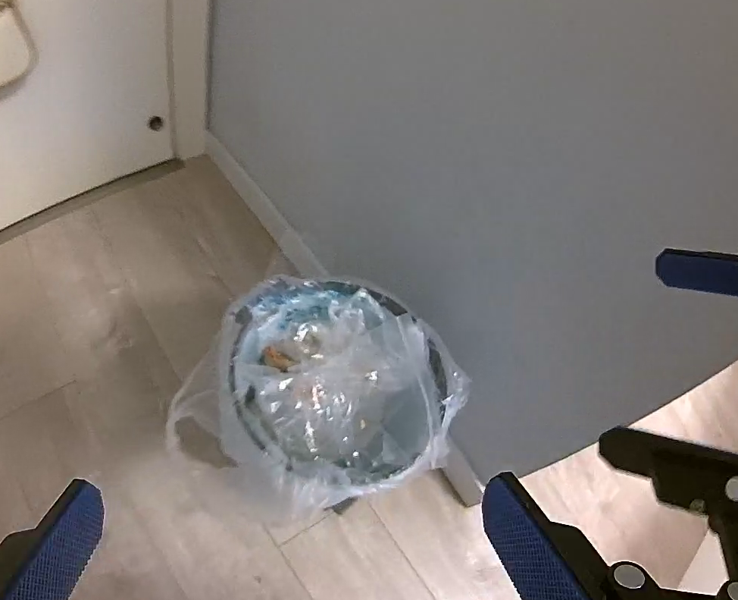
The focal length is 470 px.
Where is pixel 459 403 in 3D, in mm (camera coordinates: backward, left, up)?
(-485, -99, -108)

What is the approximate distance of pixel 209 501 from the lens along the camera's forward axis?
614 mm

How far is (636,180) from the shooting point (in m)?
0.338

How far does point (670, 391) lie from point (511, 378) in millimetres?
220

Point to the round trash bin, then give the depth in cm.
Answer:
(425,442), 43.7 cm

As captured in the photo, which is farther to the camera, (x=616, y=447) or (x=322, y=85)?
(x=322, y=85)

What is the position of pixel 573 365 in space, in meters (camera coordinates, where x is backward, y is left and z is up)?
(-0.468, -0.224, -0.064)

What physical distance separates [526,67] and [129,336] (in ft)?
2.355

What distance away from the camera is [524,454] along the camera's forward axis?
1.916ft

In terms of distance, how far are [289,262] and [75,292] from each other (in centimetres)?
42.2

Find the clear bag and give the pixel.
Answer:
(342, 381)

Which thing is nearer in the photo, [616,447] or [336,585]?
[616,447]

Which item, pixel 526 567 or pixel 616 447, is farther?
pixel 616 447

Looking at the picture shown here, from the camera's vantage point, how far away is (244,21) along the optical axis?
2.234ft

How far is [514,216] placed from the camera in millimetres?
464

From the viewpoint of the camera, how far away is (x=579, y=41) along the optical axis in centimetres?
31.9

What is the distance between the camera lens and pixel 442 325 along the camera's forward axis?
2.067 ft

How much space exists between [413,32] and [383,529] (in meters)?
0.676

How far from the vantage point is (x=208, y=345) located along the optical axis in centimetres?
76.0
